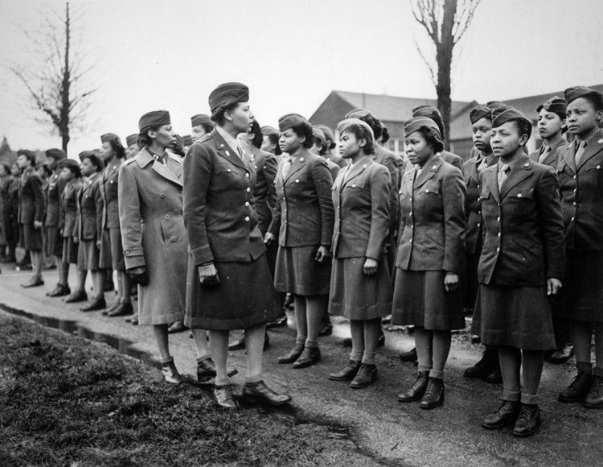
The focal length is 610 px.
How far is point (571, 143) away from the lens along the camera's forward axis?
4965mm

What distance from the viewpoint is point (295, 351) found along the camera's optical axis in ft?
19.5

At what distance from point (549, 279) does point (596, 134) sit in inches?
54.8

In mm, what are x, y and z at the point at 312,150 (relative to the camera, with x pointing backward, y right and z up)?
(-8430, 150, 1141)

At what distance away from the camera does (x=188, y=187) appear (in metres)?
4.50

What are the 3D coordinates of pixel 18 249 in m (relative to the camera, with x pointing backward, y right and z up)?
(-15.72, -7.32, -0.40)

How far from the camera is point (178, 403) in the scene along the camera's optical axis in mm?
4543

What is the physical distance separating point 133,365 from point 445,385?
2.84 meters

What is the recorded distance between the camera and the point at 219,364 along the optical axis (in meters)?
4.74

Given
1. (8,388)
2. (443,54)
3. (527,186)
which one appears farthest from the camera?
(443,54)

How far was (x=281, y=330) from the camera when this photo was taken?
7.43 m

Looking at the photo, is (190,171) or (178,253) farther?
(178,253)

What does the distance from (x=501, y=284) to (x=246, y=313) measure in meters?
1.86

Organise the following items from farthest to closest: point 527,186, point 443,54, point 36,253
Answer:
point 36,253 > point 443,54 > point 527,186

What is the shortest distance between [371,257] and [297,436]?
1695mm

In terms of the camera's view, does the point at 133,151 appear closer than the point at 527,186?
No

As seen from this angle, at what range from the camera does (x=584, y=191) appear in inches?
184

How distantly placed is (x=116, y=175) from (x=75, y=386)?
3.90 meters

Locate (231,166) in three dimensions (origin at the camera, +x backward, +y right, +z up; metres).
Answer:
(-4.61, -0.53, 0.51)

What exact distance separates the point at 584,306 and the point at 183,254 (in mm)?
3293

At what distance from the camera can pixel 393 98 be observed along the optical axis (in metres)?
32.7

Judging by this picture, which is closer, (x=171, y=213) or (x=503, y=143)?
(x=503, y=143)

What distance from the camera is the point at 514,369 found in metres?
4.20
